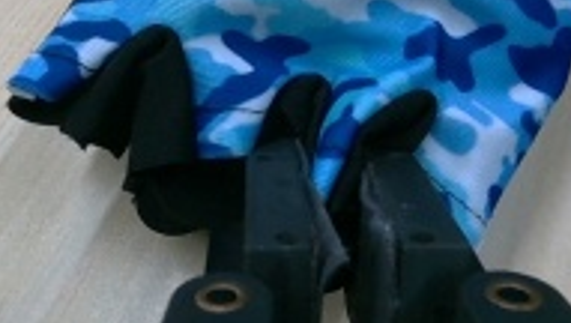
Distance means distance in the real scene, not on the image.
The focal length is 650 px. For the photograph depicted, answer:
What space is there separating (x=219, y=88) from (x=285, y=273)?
37mm

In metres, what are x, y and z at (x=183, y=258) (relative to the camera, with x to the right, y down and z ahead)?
(-0.020, 0.019, 0.128)

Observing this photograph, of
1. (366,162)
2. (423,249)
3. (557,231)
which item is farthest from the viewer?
(557,231)

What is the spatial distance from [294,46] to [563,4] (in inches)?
1.72

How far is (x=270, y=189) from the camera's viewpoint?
0.081 meters

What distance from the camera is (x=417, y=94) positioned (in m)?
0.101

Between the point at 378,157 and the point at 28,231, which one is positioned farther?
the point at 28,231

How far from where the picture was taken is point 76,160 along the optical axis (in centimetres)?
14.0

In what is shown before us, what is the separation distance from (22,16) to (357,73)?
9.8 centimetres

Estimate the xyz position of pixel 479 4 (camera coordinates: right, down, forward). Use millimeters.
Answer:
(31, -25, 102)

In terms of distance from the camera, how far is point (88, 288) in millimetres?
126

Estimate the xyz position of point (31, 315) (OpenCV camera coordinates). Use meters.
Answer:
(-0.049, 0.030, 0.124)

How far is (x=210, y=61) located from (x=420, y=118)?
0.109ft

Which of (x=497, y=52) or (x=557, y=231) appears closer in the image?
(x=497, y=52)

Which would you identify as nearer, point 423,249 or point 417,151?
point 423,249

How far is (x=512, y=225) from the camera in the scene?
12.7cm

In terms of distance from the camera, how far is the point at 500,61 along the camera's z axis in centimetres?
10.3

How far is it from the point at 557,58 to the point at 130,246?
0.282 ft

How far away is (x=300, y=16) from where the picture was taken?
10.8cm

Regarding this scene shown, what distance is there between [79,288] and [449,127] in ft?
0.254

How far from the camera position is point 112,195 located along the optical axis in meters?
0.135

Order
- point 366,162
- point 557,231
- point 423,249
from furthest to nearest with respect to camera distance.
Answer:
point 557,231
point 366,162
point 423,249

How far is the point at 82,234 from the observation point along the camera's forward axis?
0.131m
